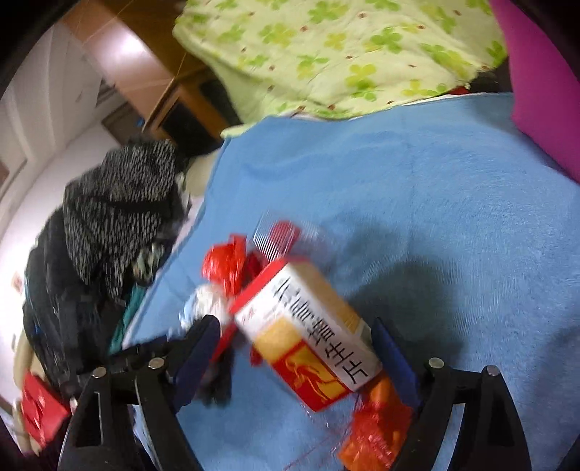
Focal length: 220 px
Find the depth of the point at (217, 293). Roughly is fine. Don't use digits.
twenty-one centimetres
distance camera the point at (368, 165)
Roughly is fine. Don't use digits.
twenty-seven centimetres
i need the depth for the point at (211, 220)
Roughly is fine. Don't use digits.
forty-eight centimetres
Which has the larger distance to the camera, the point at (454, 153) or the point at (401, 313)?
the point at (454, 153)
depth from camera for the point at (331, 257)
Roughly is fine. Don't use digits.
twenty-one centimetres
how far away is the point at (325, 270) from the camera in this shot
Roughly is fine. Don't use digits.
twenty-one centimetres
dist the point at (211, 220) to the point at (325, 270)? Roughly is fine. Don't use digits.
thirty-six centimetres
